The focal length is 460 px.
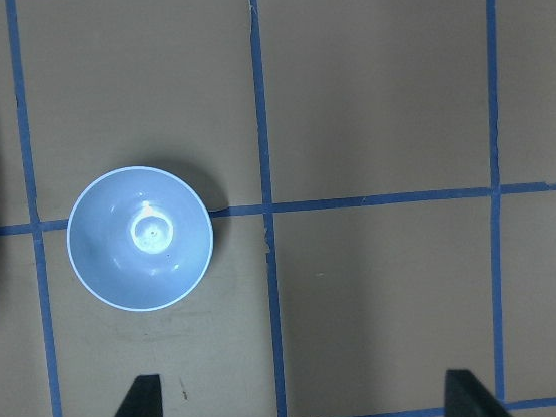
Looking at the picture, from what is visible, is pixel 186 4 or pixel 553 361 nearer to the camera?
pixel 186 4

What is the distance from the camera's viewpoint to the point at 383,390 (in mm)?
507

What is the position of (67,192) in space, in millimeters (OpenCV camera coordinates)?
(-219, -16, 478)

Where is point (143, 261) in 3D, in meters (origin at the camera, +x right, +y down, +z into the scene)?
(-0.140, 0.055, 0.480)

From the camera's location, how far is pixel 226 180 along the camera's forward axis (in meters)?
0.48

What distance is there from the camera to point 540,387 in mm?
516

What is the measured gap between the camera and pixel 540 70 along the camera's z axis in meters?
0.49

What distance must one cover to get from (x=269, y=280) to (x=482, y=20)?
1.136 feet

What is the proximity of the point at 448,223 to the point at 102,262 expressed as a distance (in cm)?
36.0

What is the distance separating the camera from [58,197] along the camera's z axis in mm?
477

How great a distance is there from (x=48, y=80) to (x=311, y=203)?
0.30 meters

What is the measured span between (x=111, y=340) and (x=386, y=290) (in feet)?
0.98

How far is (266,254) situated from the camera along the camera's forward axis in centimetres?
49.2

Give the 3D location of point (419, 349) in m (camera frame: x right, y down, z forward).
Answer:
(0.153, 0.153, 0.505)

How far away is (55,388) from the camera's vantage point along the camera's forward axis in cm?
48.8

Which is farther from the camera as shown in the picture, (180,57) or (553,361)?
(553,361)

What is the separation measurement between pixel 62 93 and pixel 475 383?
0.46 m

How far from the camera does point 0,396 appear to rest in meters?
0.48

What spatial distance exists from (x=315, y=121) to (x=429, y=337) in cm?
26.2

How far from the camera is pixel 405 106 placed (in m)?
0.49

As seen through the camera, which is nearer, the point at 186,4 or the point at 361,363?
the point at 186,4
